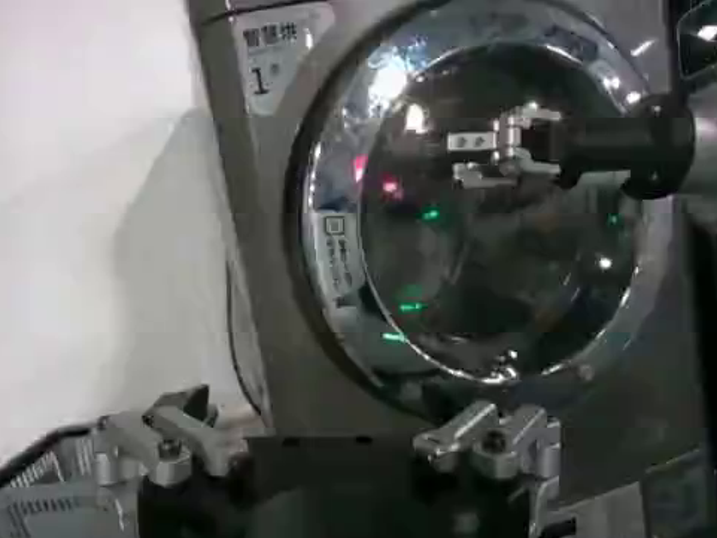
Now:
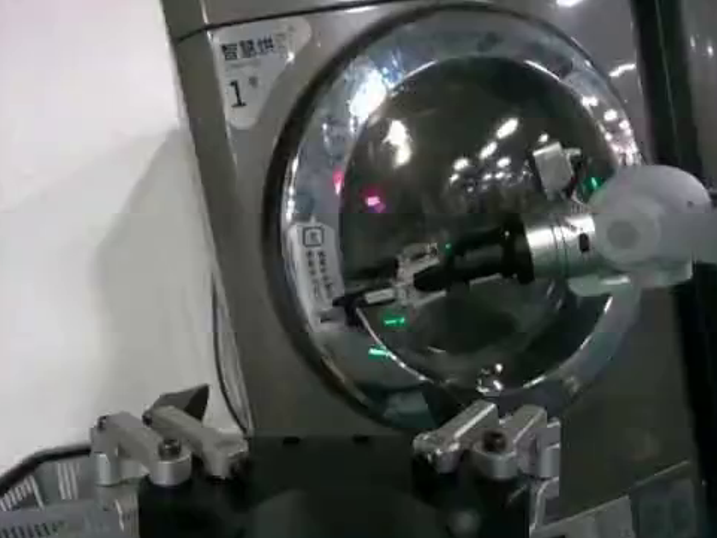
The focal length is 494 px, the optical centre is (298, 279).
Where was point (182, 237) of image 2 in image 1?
[197, 220]
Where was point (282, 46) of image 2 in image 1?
[304, 33]
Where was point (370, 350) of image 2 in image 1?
[385, 335]
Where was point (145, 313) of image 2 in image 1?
[160, 295]
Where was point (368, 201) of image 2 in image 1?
[388, 188]
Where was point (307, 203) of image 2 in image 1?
[328, 190]
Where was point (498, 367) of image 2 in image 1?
[513, 354]
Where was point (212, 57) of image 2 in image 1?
[234, 43]
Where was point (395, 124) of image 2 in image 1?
[417, 111]
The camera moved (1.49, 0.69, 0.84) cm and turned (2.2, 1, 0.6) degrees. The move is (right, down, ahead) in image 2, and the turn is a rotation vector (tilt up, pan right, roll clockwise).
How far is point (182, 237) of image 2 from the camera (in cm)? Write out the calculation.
Same point in image 1: (197, 220)
Lens distortion: small
Without the rotation = (197, 220) rotated by (-2.2, -1, -0.6) degrees = (188, 240)
Parallax in x = 188 - 182 = 6 px, too small to triangulate
Depth by eye ≈ 136.0 cm
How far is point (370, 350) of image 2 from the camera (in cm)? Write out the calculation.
Same point in image 1: (385, 335)
Lens distortion: small
Without the rotation = (385, 335) rotated by (-2.2, -1, -0.6) degrees = (377, 353)
Parallax in x = 377 - 370 = 7 px, too small to triangulate
Depth by eye ≈ 62.4 cm
